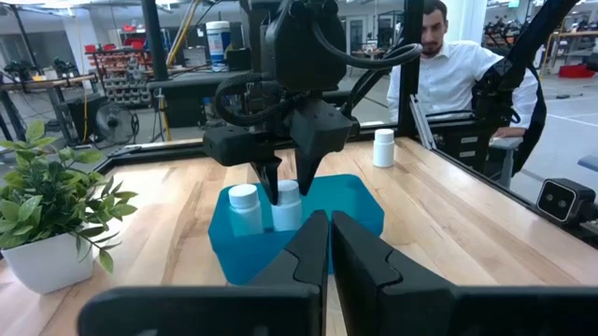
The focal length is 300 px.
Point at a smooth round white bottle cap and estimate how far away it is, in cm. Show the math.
Pixel: (244, 200)
Edges: (229, 199), (257, 194)
Size in the image = √((257 − 229)² + (199 − 194)²) = 28 px
Physical size ≈ 3.6 cm
Depth = focal length × physical size ÷ size in the image = 300 × 3.6 ÷ 28 = 38.6 cm
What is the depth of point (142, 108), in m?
3.808
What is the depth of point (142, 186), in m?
0.581
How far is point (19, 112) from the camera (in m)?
3.364
